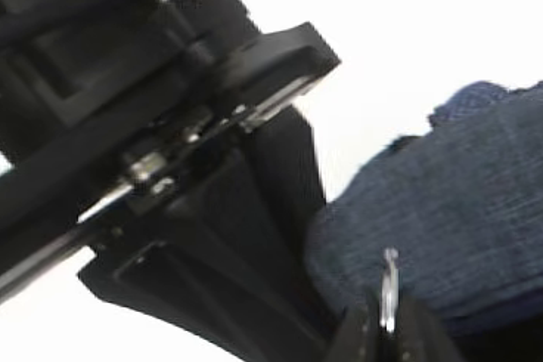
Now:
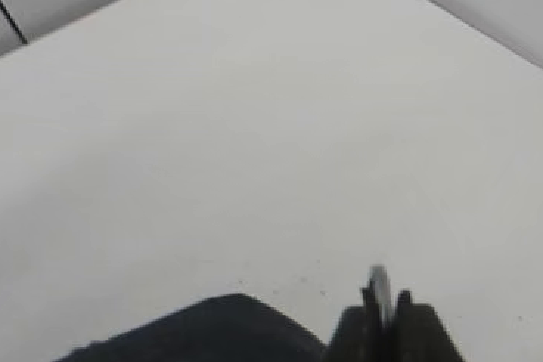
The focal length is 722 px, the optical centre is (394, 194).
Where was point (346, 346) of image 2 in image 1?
on the gripper
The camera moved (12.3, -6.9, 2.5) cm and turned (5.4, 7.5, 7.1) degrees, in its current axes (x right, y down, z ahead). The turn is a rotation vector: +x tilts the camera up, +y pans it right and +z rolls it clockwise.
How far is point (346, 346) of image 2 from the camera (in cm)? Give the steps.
In image 1: it moves with the camera, so can't triangulate
Depth by eye ≈ 9.9 cm
